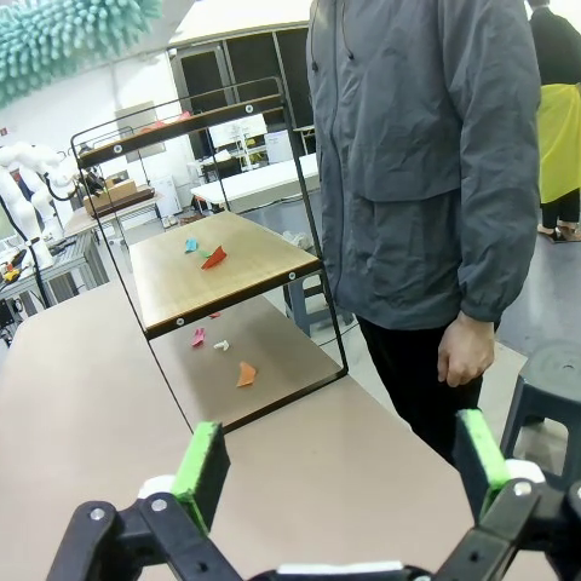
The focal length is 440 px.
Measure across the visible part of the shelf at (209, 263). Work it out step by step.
Actual span ≈ 20.4 cm
Endpoints: (137, 289), (283, 237)
Apparent span = √((283 - 137)² + (289 - 237)²) = 155 px
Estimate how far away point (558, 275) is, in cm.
226.7
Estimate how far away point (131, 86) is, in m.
5.082
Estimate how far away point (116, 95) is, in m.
5.010
